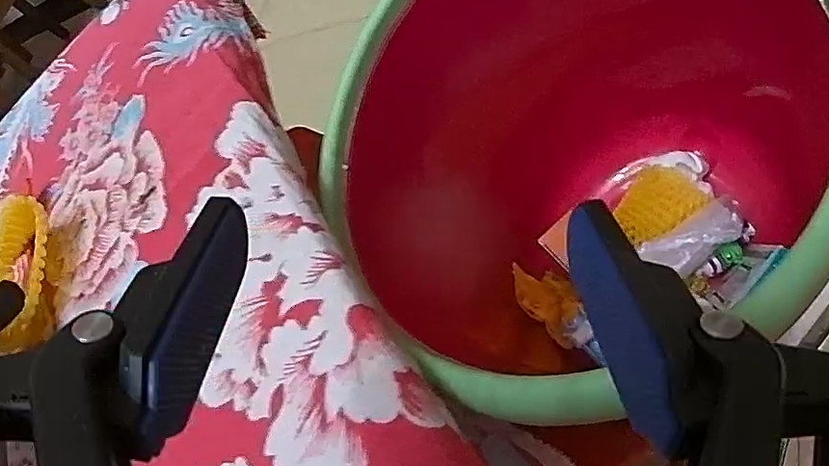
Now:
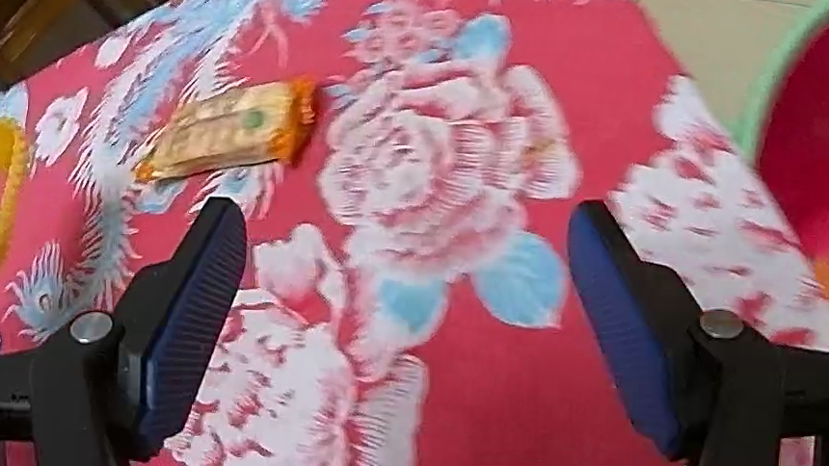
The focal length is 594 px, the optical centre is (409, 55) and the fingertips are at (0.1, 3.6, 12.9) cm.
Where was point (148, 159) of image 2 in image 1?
out of view
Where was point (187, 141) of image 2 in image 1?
out of view
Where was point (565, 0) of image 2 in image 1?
[181, 65]
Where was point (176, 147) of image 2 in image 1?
out of view
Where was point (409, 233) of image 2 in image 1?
[81, 281]
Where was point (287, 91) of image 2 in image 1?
[23, 199]
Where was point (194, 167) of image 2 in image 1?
out of view
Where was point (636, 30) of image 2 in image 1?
[222, 73]
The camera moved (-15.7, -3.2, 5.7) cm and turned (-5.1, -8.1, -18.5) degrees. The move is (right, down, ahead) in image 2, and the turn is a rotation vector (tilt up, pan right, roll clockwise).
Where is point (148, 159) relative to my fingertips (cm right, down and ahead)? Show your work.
Same point in image 1: out of view, so can't triangulate
Depth by eye ≈ 30.3 cm
Right of the camera ≈ -14.4 cm
Down from the camera ≈ 5.8 cm
Offset = (right, down, depth) − fingertips = (-14.4, 5.8, 30.3) − (0.1, 3.6, 12.9) = (-14.5, 2.2, 17.4) cm
Between the fingers? no
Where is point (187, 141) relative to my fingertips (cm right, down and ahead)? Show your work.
Same point in image 1: out of view, so can't triangulate
Depth by eye ≈ 29.6 cm
Right of the camera ≈ -11.7 cm
Down from the camera ≈ 4.5 cm
Offset = (right, down, depth) − fingertips = (-11.7, 4.5, 29.6) − (0.1, 3.6, 12.9) = (-11.8, 0.9, 16.7) cm
Between the fingers? no
